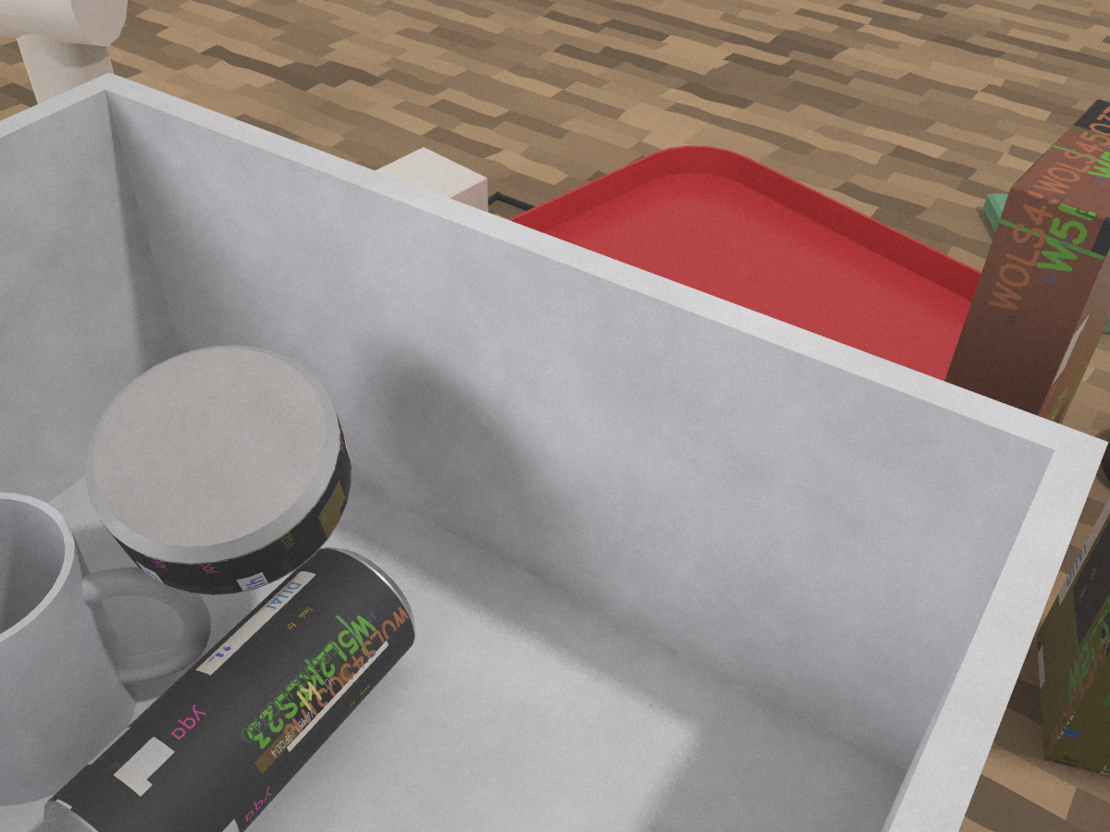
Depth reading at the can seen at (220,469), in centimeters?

36 cm

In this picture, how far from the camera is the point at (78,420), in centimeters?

49 cm

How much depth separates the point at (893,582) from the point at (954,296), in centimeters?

28 cm

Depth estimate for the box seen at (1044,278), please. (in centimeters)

39 cm

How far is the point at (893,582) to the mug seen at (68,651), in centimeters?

27 cm

